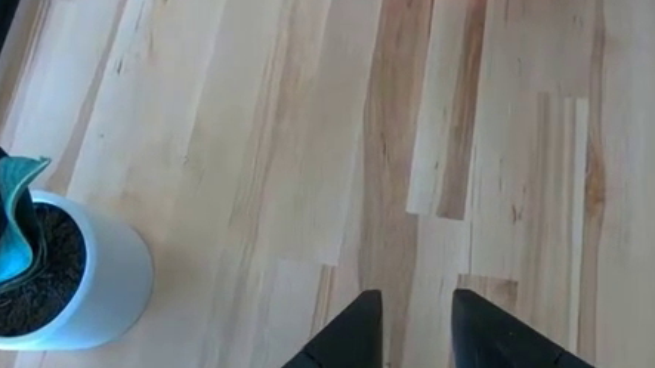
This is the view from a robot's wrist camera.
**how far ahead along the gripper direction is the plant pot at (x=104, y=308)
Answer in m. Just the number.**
0.174

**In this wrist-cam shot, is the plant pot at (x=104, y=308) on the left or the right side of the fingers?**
left

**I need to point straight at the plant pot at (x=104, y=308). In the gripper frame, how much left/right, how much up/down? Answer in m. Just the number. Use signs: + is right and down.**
(-0.188, 0.097)

